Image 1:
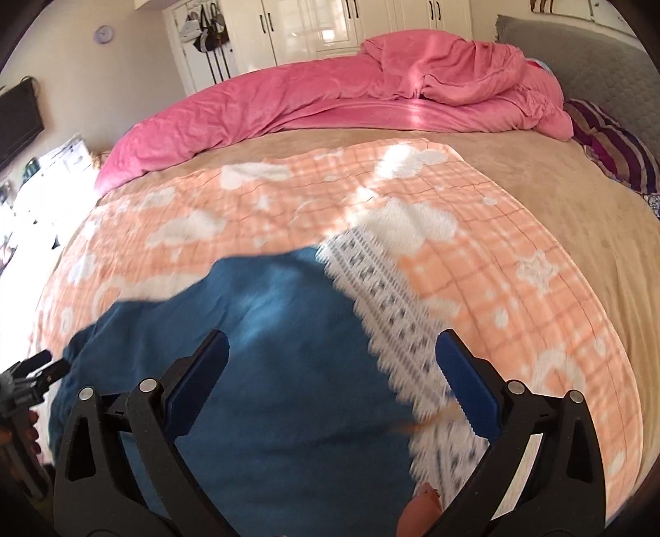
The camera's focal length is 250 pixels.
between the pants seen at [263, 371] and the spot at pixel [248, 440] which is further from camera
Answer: pants seen at [263, 371]
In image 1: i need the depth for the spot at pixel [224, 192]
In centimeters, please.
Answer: 41.8
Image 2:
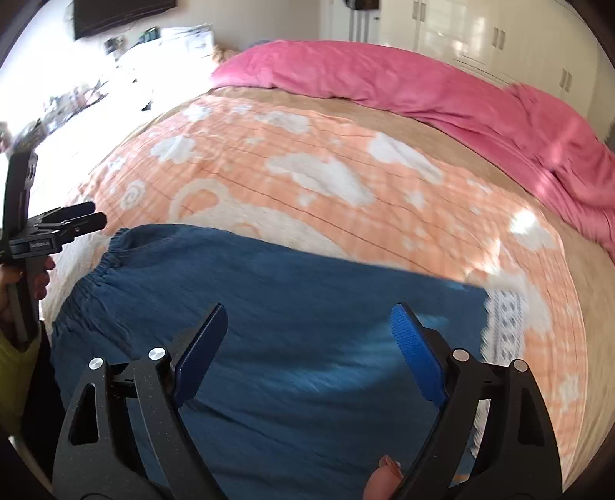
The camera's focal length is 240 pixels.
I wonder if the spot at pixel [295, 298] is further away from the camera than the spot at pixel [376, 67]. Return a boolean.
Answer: false
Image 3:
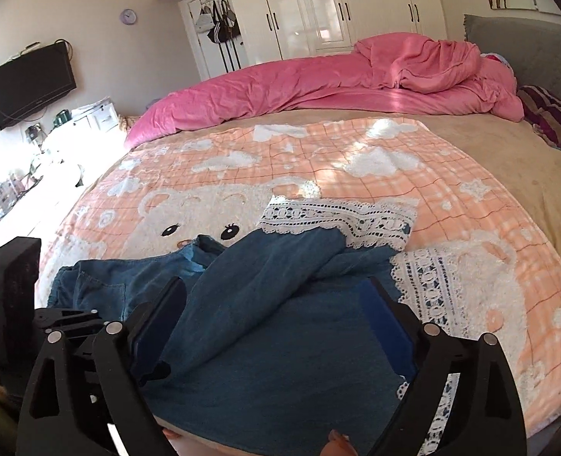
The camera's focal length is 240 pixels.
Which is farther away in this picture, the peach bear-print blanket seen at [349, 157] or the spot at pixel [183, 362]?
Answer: peach bear-print blanket seen at [349, 157]
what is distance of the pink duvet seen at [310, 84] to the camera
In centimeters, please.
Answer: 72.0
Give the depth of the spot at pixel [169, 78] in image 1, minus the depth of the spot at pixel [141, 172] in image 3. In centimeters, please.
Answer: 138.5
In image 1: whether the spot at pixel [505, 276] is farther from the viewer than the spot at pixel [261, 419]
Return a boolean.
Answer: true
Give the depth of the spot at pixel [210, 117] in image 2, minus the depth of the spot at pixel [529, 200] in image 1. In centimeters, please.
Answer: 20.1
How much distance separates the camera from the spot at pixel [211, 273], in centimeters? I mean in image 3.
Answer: 22.7
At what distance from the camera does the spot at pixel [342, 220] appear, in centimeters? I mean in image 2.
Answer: 28.4
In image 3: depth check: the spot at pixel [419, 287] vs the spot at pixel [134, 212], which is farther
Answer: spot at pixel [134, 212]
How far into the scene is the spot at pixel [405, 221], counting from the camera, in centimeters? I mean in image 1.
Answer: 29.3
